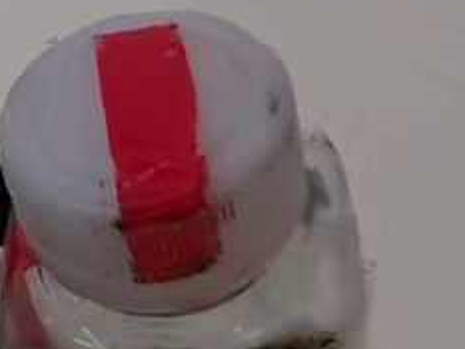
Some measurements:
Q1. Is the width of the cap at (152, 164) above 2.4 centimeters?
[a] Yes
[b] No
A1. a

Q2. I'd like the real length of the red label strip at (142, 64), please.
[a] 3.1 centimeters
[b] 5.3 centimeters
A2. a

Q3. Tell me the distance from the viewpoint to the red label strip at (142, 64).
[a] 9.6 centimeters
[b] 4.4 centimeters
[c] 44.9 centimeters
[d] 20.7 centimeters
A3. a

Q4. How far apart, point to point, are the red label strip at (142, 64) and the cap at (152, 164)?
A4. 1.5 centimeters.

